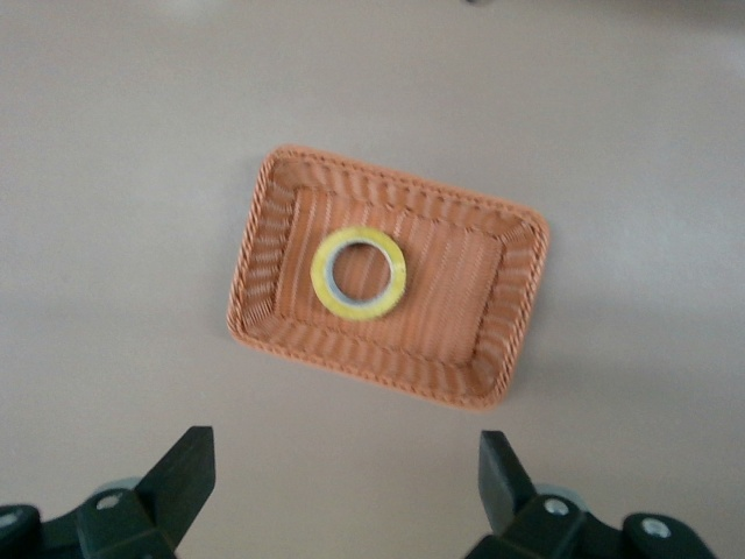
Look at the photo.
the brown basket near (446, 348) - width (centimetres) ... 24.6
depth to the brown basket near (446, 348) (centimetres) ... 59.0
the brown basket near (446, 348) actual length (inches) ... 13.6
